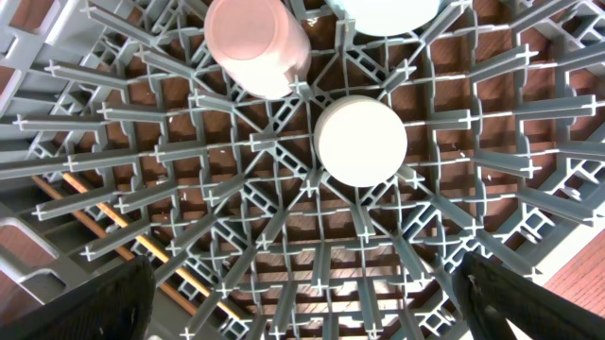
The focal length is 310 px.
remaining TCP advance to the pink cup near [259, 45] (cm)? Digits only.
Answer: 13.6
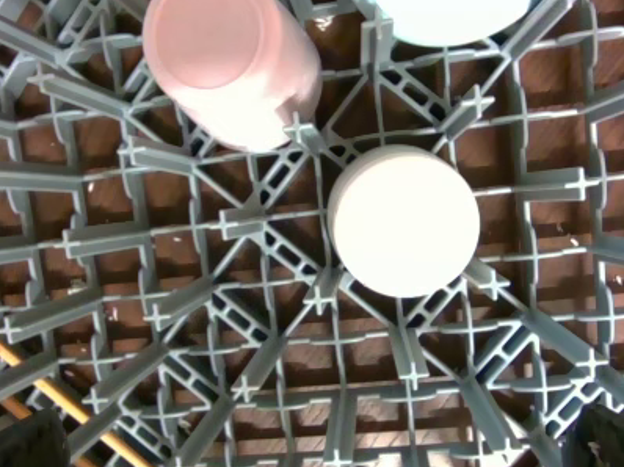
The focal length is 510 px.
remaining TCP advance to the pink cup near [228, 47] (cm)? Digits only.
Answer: 13.8
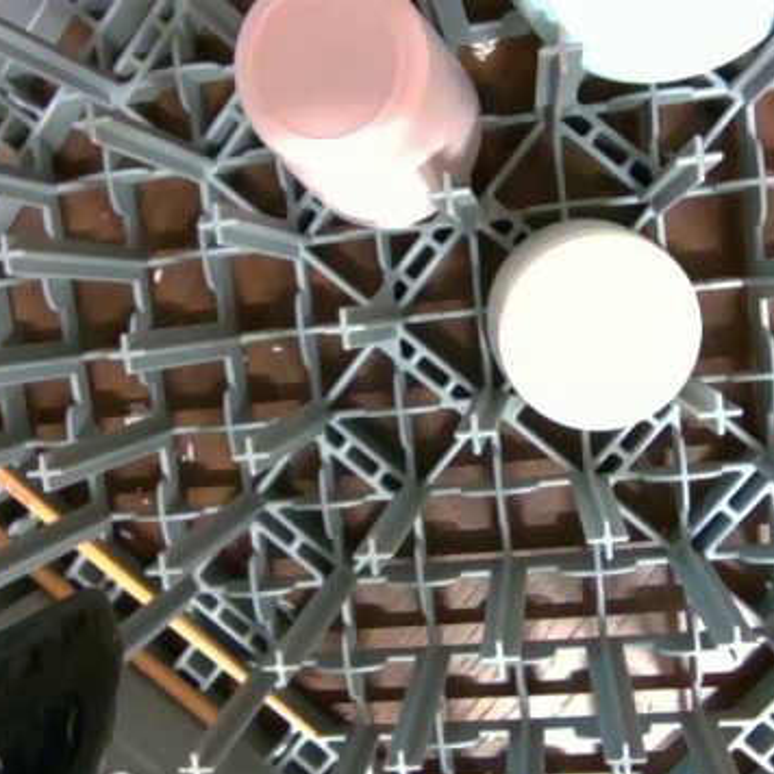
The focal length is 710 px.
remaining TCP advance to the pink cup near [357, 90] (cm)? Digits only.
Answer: 13.7
